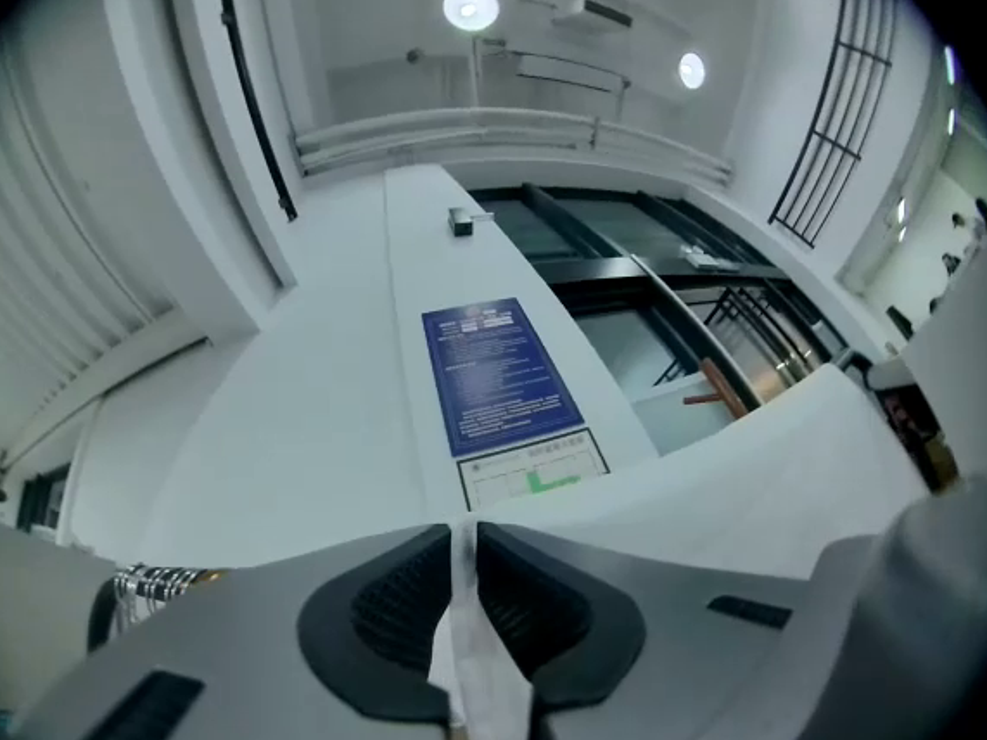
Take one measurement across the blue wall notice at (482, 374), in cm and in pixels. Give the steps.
Actual span ~ 28.8 cm
Endpoints: (437, 386), (548, 358)
Apparent span = sqrt((548 - 437)**2 + (386 - 358)**2) = 114 px
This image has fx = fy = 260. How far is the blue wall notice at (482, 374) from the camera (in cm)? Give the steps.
Distance from the camera = focal length * actual span / apparent span = 260 * 28.8 / 114 = 65.7 cm
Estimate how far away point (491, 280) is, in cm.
85.0
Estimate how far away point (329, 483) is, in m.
0.508
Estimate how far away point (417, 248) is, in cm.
101.3
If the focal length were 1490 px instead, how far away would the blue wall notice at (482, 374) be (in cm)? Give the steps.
Distance from the camera = focal length * actual span / apparent span = 1490 * 28.8 / 114 = 376.4 cm
